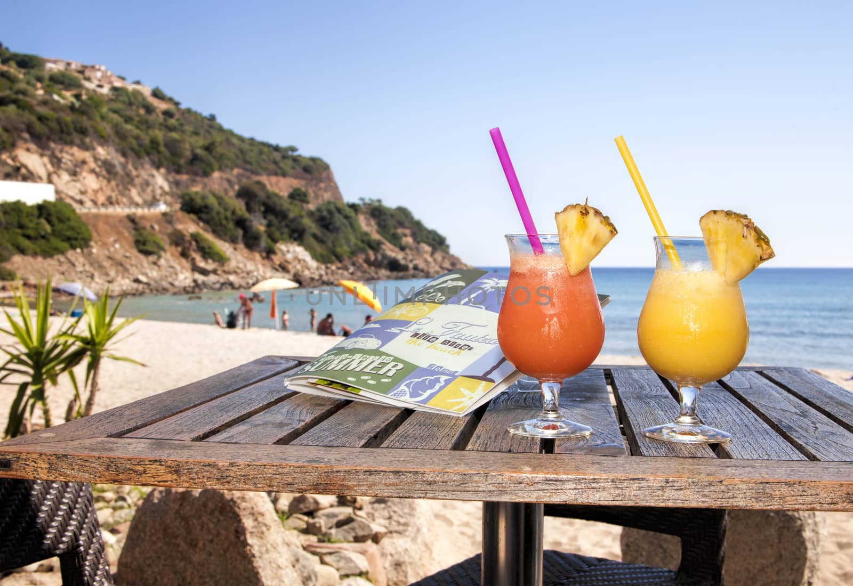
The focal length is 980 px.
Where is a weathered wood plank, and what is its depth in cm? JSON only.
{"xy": [217, 413], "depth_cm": 86.5}
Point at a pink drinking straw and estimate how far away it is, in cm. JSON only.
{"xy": [516, 190], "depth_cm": 87.6}
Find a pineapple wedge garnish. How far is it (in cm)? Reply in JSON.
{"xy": [582, 234], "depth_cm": 74.9}
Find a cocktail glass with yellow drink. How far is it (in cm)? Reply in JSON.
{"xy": [697, 307], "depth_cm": 80.0}
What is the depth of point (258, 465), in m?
0.712
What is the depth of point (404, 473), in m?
0.694
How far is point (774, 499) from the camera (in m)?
0.672
